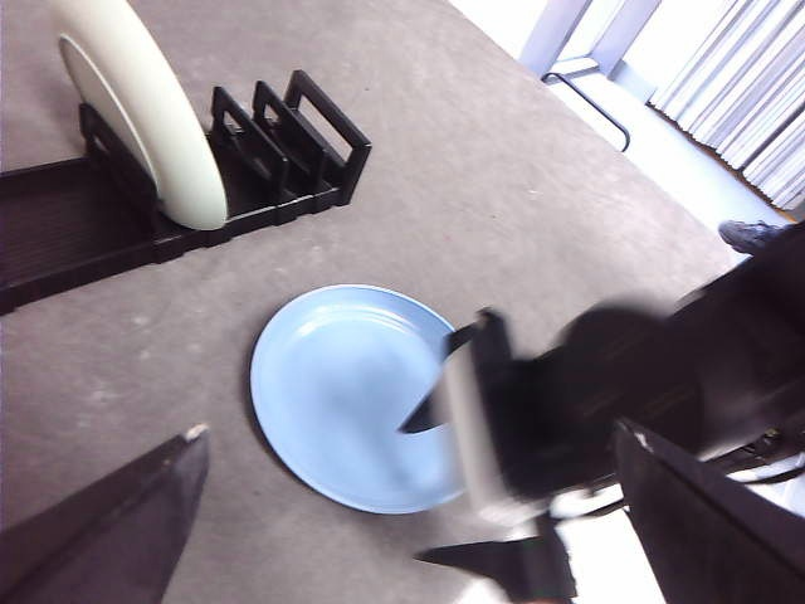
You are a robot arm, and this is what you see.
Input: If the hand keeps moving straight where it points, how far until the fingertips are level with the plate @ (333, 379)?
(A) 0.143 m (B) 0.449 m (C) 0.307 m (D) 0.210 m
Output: (C)
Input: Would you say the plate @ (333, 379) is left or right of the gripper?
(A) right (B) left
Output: (B)
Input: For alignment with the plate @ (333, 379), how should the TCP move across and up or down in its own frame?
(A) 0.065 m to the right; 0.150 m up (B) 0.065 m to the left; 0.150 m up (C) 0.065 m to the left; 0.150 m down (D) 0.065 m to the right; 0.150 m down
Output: (C)
